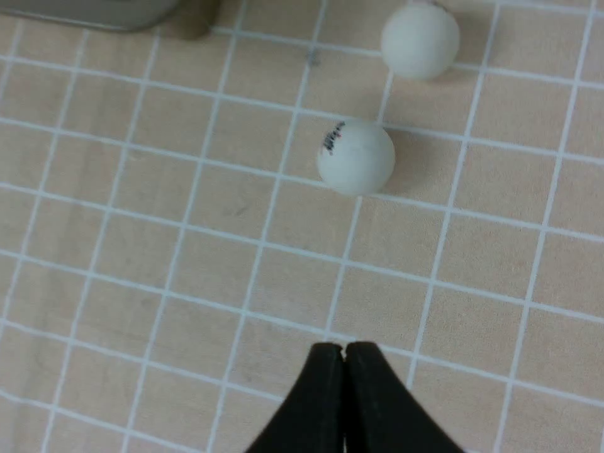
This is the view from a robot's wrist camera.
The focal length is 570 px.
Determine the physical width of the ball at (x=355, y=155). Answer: 3.9 cm
